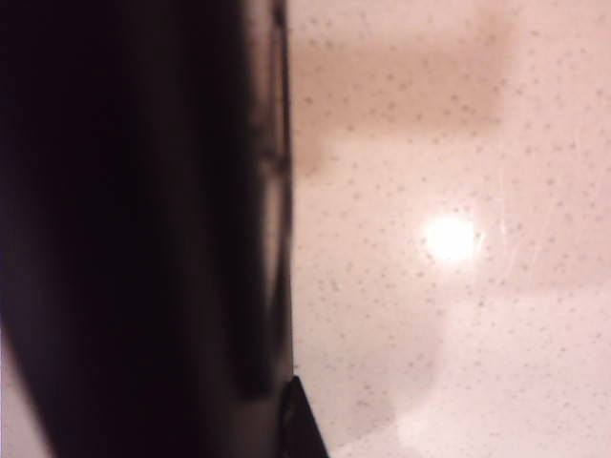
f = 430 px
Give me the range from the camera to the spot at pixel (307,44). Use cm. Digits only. 8.9
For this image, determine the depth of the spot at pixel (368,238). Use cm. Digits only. 11.1
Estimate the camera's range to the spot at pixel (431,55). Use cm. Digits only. 9.1
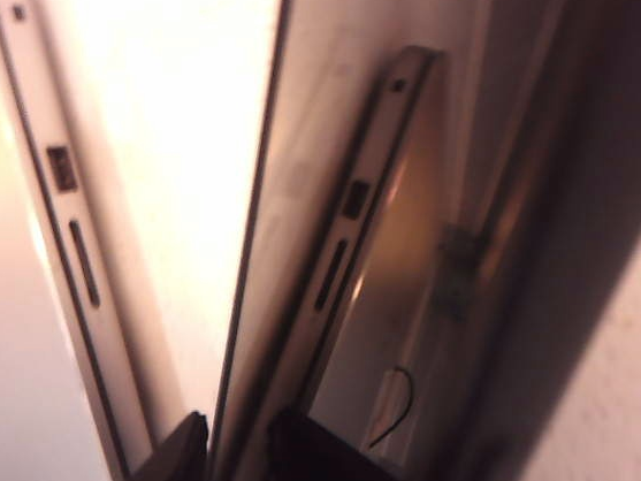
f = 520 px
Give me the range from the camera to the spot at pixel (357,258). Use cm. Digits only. 10.1
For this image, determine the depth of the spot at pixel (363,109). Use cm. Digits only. 10.3
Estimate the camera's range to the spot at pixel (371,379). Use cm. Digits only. 10.8
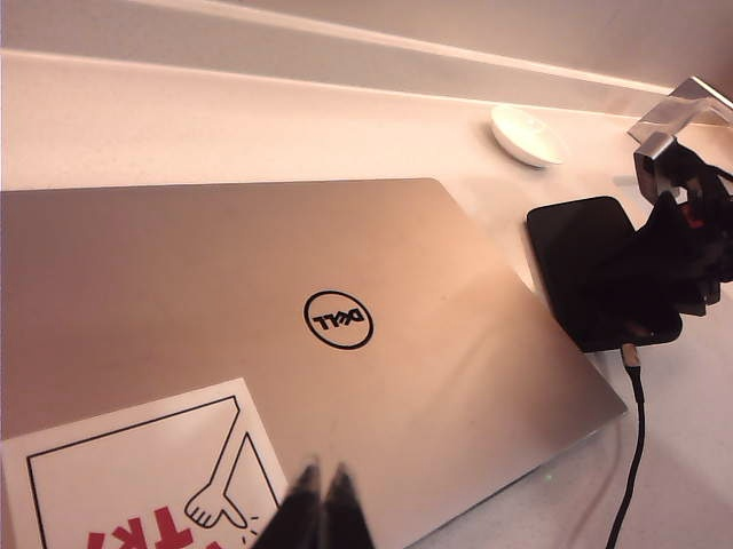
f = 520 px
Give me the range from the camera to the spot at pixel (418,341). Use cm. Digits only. 29.8
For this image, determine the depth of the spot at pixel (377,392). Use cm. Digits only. 26.2
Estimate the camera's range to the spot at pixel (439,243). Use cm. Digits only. 37.3
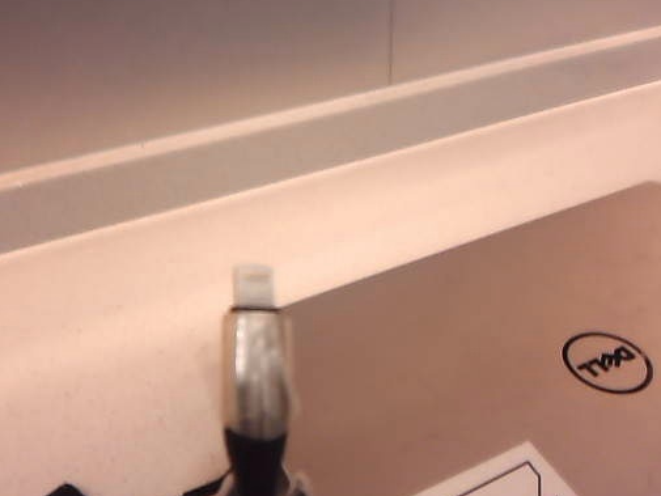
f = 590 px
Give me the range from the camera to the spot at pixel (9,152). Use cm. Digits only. 39.8
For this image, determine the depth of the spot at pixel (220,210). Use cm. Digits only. 45.6
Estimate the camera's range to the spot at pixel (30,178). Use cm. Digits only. 40.4
